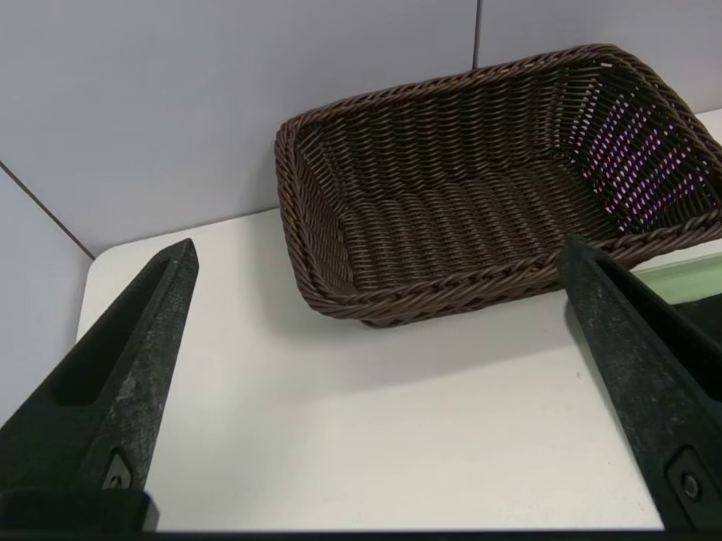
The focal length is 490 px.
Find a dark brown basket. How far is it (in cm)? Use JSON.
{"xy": [447, 171], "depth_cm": 45.8}
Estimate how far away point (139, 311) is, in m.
0.091
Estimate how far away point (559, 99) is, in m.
0.420
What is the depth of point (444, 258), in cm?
41.7
